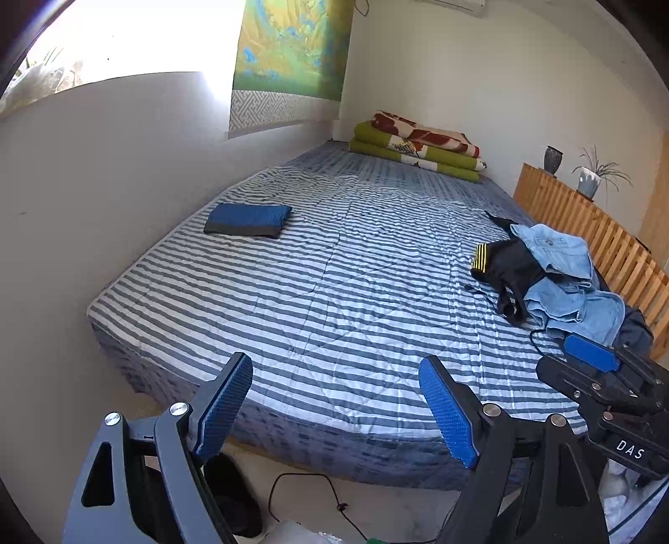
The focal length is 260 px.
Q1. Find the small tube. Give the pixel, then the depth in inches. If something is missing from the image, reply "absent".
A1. absent

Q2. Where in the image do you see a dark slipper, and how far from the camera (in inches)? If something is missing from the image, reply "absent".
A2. (x=234, y=494), 18.8 inches

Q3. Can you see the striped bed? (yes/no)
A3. Yes.

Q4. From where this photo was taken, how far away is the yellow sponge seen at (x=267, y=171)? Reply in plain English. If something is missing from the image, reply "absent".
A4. absent

